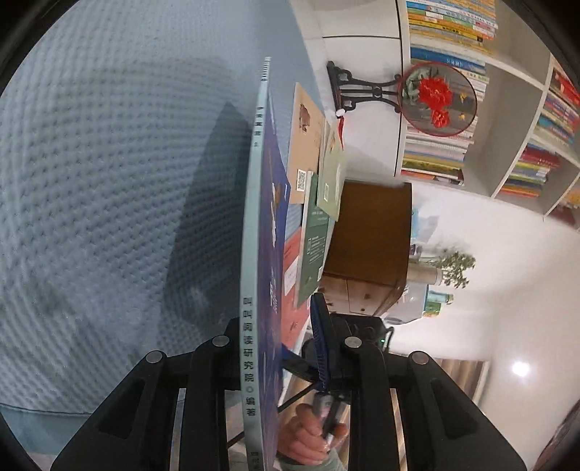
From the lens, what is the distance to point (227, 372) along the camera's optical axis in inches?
2.71

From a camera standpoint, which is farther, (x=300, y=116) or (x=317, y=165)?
(x=317, y=165)

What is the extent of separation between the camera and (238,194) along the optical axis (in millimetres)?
179

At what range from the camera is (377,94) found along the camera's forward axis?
16.38 inches

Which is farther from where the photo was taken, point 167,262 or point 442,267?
point 442,267

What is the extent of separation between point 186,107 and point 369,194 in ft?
2.422

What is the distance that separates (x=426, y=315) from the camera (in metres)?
1.179

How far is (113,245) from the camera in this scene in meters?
0.083

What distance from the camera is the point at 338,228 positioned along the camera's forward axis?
0.733 metres

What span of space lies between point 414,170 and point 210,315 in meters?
0.774

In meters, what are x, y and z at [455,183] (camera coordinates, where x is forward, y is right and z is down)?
(0.606, 0.595, -0.207)

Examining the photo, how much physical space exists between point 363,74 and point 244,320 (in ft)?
1.844

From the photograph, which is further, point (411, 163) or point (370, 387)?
point (411, 163)

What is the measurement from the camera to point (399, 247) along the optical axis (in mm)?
631

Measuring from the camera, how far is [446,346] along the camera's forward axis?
142.6cm

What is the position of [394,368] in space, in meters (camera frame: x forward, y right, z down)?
(0.067, 0.041, 0.048)

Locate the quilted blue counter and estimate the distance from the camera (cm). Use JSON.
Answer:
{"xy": [108, 181], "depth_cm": 7.5}
